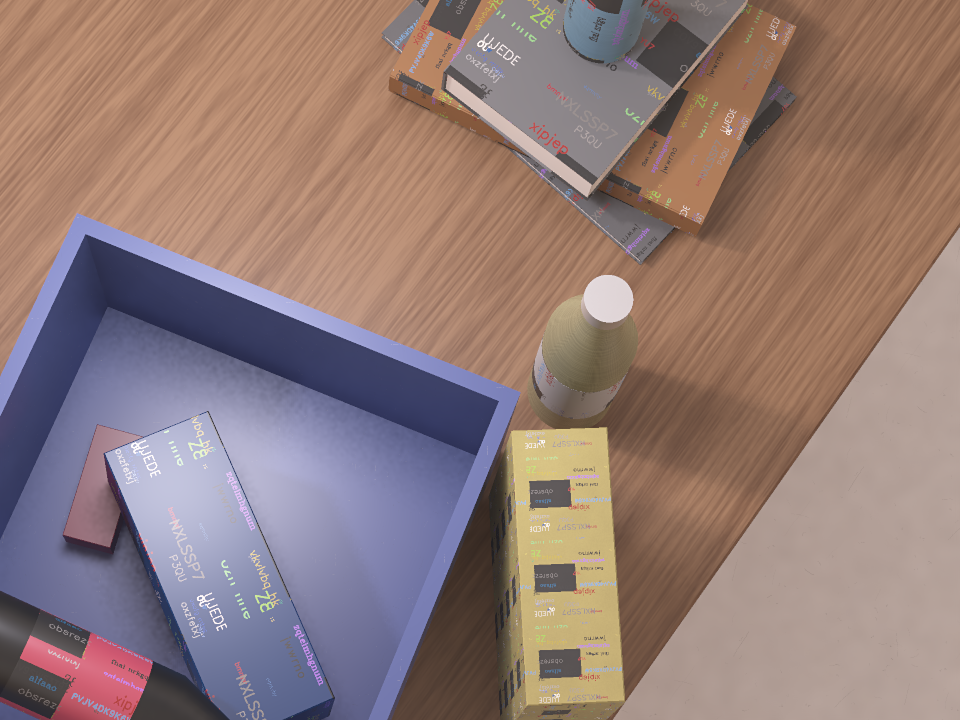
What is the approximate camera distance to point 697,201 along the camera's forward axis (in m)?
1.686

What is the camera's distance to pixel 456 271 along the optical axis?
170.2 centimetres

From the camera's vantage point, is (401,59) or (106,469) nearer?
(106,469)

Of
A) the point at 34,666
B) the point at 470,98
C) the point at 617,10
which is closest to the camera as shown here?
the point at 34,666

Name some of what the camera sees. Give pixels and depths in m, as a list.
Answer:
- block (97,497): 1.616 m

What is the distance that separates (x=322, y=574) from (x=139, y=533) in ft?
0.507

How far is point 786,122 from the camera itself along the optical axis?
174.6 centimetres

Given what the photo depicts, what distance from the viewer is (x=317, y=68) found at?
1.733m

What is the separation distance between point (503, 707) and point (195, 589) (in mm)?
222

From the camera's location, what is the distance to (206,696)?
1.487 metres

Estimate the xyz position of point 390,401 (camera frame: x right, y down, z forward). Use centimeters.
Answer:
(-6.0, 2.8, 161.6)

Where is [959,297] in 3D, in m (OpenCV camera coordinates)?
(0.469, -0.061, 2.366)

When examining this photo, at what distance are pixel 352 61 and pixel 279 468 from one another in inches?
11.92

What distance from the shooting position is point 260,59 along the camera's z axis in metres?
1.732

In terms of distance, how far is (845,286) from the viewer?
1.718 meters

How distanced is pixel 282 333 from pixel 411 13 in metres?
0.305

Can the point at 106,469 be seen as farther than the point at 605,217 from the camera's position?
No

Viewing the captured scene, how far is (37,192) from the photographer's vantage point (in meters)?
1.697
